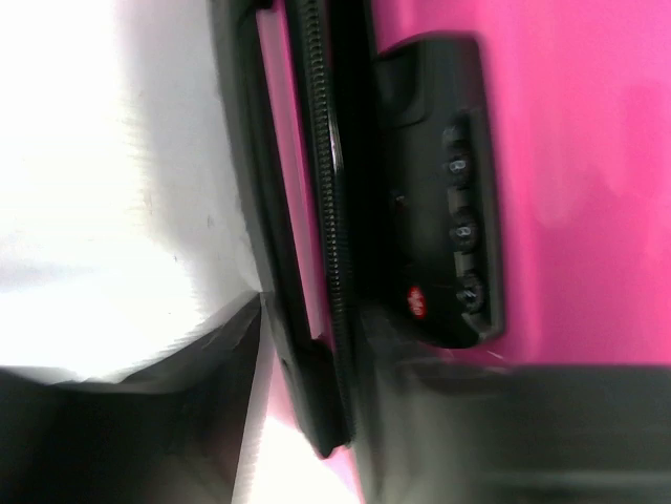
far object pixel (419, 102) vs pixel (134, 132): pixel (134, 132)
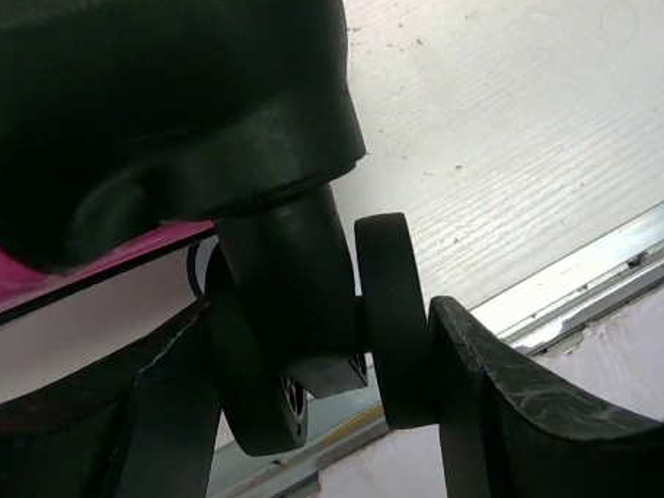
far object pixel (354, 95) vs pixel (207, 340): pixel (354, 95)
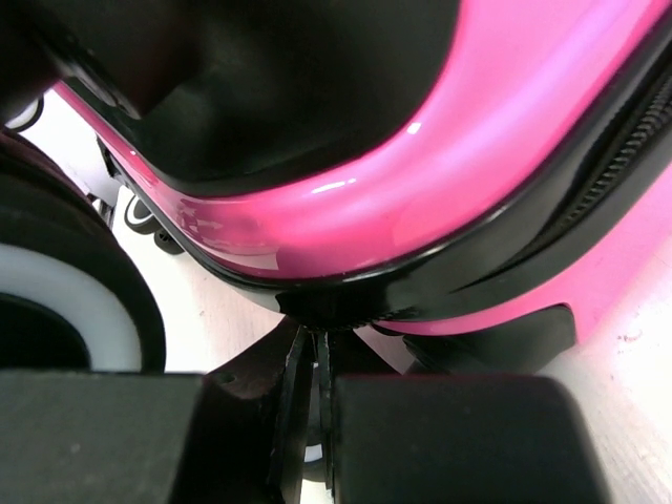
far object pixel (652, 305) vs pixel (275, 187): pixel (652, 305)
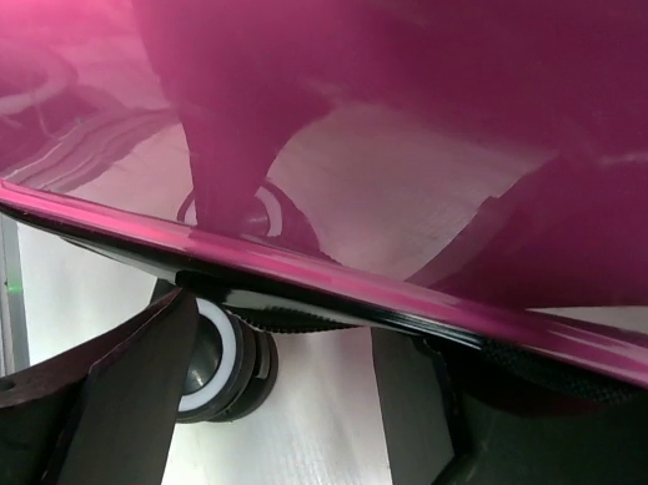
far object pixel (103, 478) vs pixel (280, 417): pixel (280, 417)
